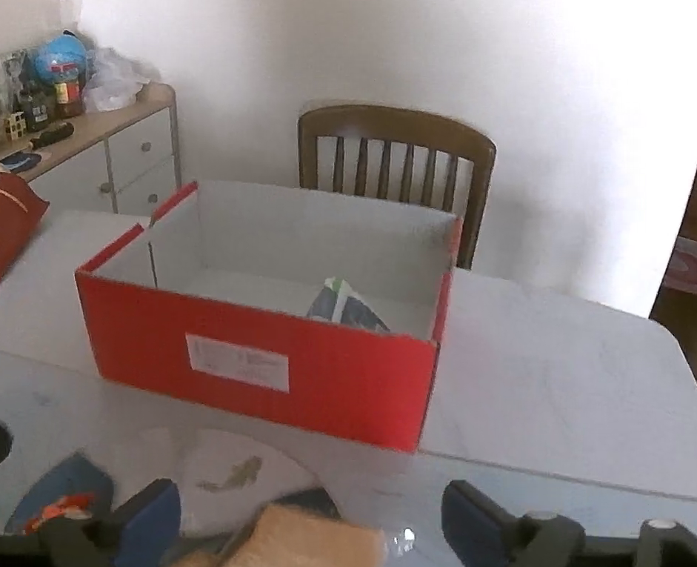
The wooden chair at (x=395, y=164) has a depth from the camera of 1268 millimetres.
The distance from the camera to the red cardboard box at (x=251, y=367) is 383 millimetres.
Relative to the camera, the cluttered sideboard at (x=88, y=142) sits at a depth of 984 millimetres.
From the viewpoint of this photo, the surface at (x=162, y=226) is 500 millimetres away.
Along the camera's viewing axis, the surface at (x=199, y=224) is 577 millimetres out.
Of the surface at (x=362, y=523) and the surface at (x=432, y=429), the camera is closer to the surface at (x=362, y=523).
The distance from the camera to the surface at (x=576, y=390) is 465 millimetres.
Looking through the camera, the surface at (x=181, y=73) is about 1261 millimetres away.
